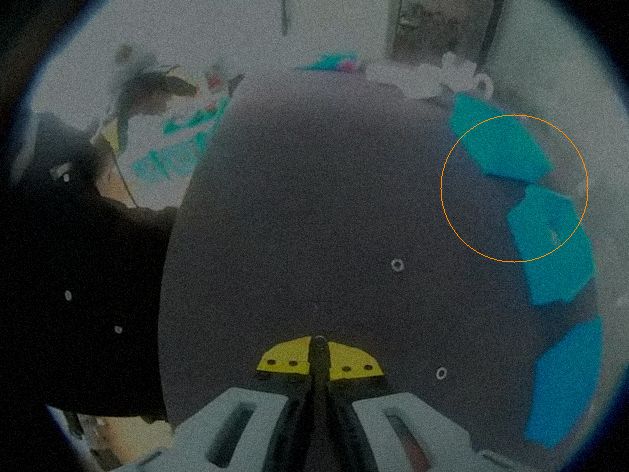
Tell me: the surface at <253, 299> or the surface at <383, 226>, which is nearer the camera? The surface at <253, 299> is nearer.
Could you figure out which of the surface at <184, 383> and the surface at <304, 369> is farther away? The surface at <184, 383> is farther.
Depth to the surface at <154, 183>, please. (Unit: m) 1.106 metres or so.
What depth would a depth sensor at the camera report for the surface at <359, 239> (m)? Close to 0.156 metres.
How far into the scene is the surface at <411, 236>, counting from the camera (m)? Around 0.158 metres.
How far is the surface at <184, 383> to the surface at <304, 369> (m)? Straight line: 0.118 metres.
